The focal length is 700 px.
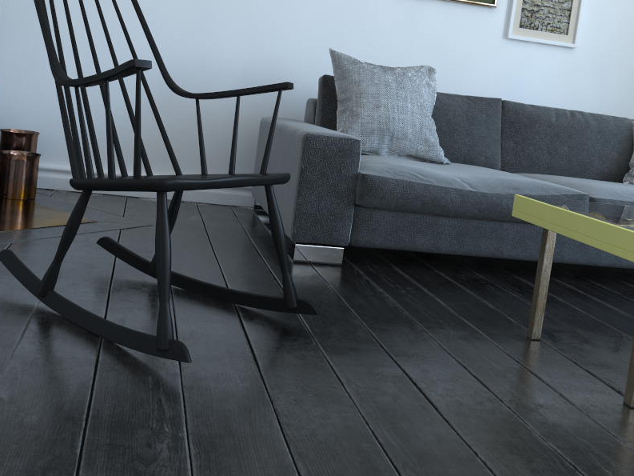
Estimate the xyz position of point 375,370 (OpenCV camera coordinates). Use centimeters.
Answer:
(13, 30, 168)

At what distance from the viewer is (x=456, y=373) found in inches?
68.6

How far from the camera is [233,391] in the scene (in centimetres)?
147

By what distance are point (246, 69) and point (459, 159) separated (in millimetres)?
1162

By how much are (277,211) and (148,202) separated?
5.54ft

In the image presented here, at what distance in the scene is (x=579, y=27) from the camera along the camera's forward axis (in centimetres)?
388

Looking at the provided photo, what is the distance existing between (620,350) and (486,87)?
2100mm

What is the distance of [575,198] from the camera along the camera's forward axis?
278 centimetres

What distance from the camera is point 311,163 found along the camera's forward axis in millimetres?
2529

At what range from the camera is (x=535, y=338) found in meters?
2.08

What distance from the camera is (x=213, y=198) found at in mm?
3617

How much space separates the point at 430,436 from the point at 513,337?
2.54 feet

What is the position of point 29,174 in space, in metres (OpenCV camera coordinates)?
(-1.27, -0.28, 3.06)

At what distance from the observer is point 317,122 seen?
3.29m

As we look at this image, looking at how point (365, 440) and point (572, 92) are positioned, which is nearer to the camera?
point (365, 440)

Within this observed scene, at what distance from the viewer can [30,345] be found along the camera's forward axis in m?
1.55

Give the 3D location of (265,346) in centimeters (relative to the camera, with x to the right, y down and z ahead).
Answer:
(-13, 26, 174)

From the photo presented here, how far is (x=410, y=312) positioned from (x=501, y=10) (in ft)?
7.50

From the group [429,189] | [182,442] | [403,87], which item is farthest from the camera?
[403,87]

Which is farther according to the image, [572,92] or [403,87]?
[572,92]

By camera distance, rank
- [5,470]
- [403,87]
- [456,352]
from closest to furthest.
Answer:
[5,470], [456,352], [403,87]

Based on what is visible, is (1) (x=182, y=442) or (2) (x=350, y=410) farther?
(2) (x=350, y=410)

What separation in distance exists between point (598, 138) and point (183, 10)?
2203mm
